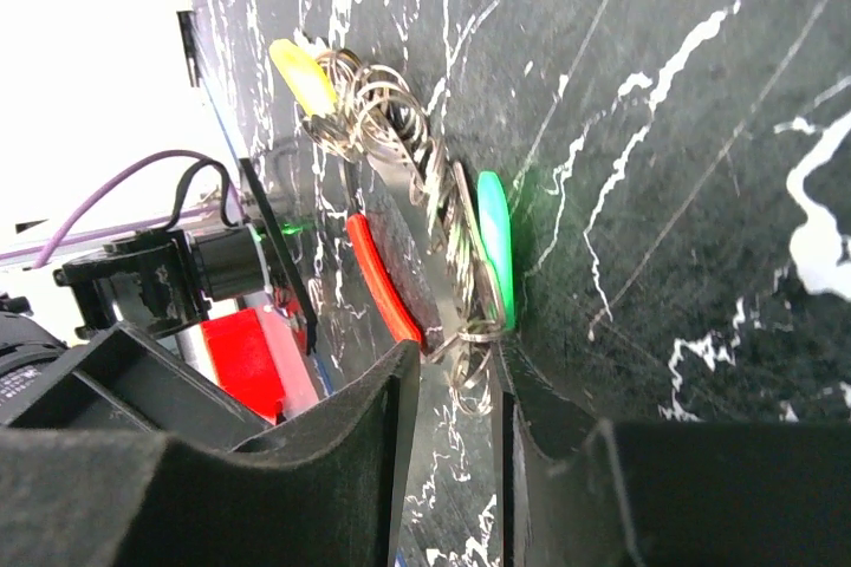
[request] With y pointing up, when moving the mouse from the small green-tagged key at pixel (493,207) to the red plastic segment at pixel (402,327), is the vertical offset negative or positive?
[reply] negative
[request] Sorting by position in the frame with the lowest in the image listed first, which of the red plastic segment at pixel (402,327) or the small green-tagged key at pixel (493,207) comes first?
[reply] the red plastic segment
